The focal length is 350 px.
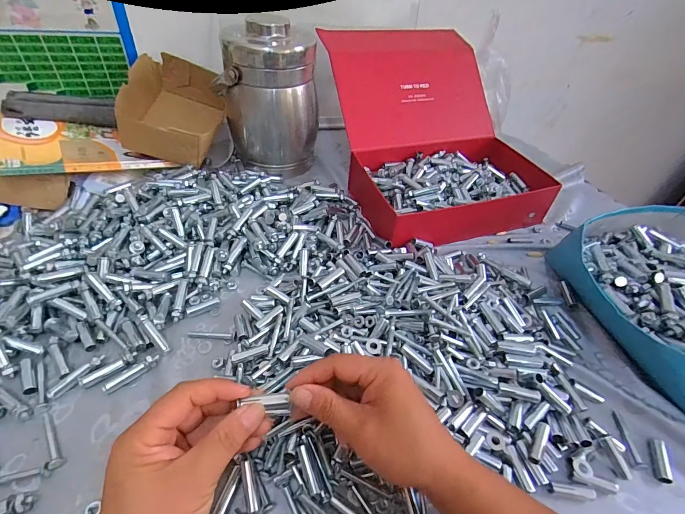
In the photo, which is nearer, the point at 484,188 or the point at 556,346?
the point at 556,346

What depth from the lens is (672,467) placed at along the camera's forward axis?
34.4 centimetres

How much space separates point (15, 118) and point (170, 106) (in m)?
0.232

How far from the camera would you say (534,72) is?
1.062 m

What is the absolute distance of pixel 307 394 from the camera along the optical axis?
270mm

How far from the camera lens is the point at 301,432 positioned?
0.321m

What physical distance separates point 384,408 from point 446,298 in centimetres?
19.1

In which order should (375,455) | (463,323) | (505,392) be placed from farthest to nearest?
1. (463,323)
2. (505,392)
3. (375,455)

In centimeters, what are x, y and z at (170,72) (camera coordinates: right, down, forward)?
(-32.6, -35.0, 65.8)

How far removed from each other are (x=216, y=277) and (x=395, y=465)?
312 millimetres

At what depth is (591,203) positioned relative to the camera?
648 millimetres

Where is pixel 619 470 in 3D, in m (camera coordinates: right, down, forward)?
(0.266, 0.204, 0.332)

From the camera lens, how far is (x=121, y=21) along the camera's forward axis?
1.960 feet

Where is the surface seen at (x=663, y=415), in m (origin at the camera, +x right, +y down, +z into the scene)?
(0.335, 0.165, 0.362)

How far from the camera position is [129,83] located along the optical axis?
58.3 centimetres

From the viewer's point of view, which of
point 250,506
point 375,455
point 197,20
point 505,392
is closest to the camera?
point 375,455

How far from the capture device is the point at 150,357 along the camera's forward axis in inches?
14.61

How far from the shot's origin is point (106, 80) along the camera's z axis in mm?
650

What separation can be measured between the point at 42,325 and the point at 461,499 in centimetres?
45.5

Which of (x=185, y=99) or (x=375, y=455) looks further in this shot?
(x=185, y=99)

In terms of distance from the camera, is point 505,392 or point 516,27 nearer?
point 505,392

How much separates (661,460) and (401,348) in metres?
0.272

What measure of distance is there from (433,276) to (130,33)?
66.8 cm
